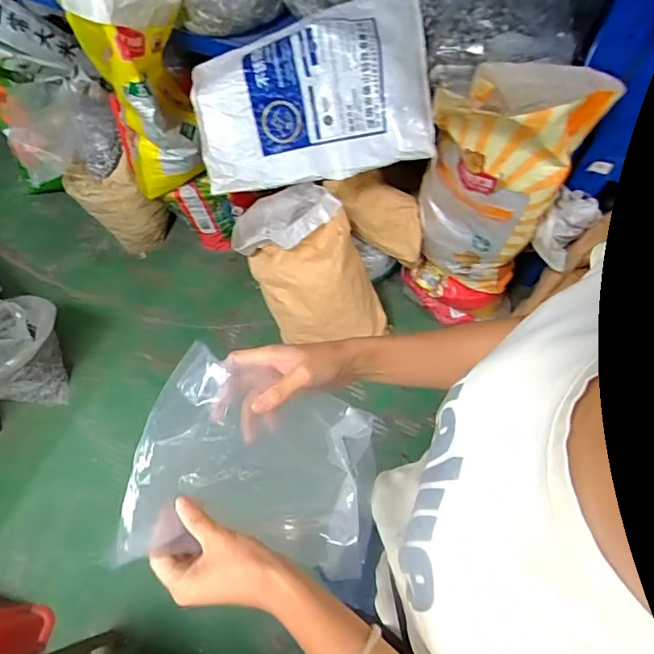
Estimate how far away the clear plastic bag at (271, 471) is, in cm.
43.0
